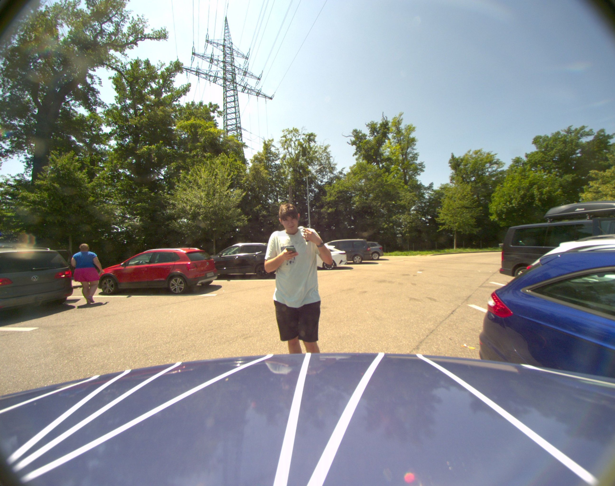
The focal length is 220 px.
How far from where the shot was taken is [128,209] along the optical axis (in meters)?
23.0

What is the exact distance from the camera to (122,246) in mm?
18897

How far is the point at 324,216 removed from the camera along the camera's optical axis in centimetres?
2661

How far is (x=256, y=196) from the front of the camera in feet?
78.0

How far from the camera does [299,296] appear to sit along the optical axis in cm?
199

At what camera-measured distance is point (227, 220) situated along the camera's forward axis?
16.2m

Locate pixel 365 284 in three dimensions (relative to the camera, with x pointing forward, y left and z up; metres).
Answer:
(8.24, -2.17, -1.51)

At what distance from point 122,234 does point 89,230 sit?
9.13 metres

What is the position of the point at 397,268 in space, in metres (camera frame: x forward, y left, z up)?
(12.73, -5.21, -1.36)

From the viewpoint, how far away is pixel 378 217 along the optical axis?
28.1 meters

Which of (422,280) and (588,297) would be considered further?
(422,280)

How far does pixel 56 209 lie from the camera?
1111 cm

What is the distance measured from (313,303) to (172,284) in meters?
6.43

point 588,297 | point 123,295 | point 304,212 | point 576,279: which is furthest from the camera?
point 304,212

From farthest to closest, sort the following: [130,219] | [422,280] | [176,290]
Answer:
[130,219], [422,280], [176,290]

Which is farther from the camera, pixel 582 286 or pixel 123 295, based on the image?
pixel 123 295

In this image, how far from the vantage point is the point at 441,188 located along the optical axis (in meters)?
40.2

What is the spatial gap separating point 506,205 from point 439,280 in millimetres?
24739

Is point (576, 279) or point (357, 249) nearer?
point (576, 279)

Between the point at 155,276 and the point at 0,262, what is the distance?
2945mm

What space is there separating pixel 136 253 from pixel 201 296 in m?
17.5

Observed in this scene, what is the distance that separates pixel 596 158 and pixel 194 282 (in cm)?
7409

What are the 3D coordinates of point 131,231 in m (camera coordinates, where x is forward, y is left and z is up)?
(20.04, 16.43, 1.32)
